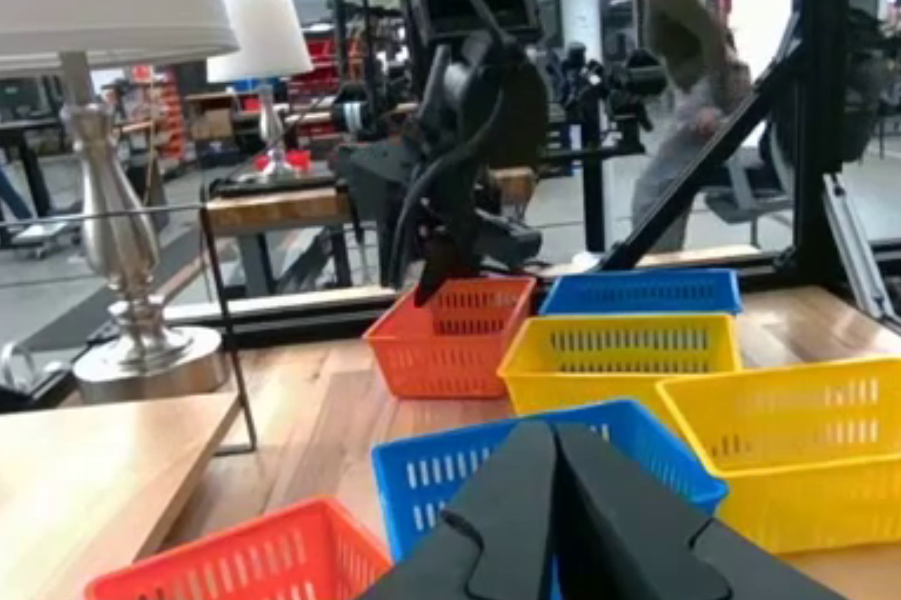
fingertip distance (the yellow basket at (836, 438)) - 43.1 centimeters
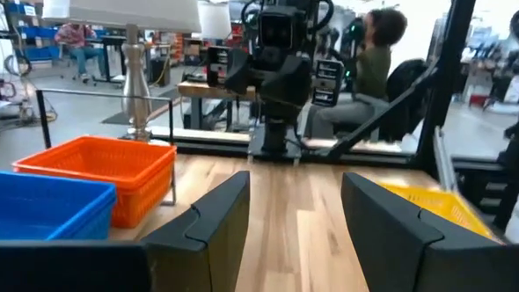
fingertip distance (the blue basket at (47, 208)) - 34.6 centimeters
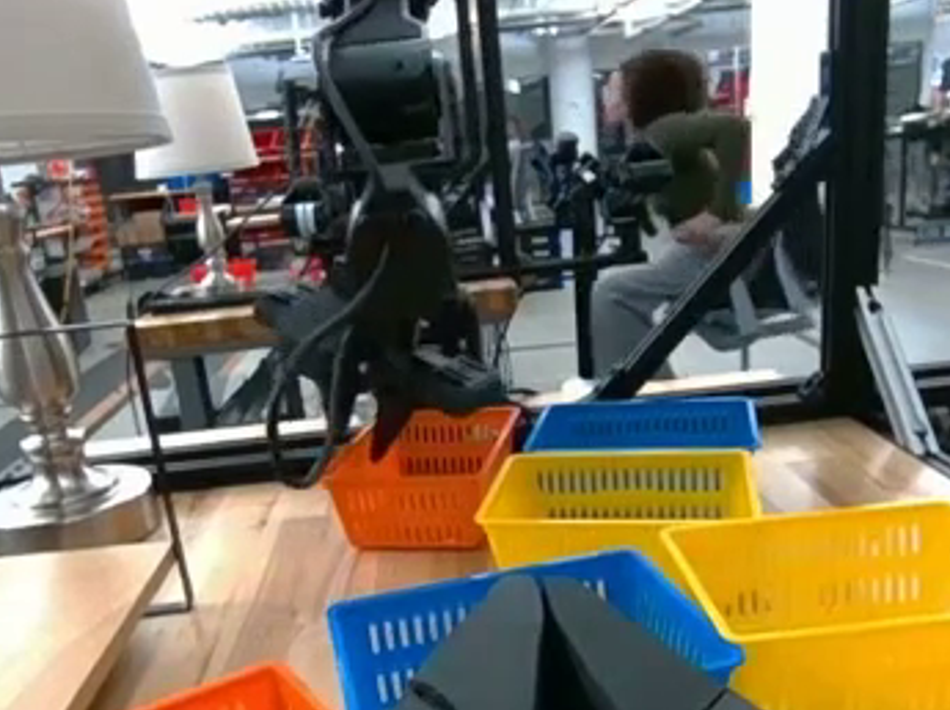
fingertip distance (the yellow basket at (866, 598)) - 43.0 centimeters
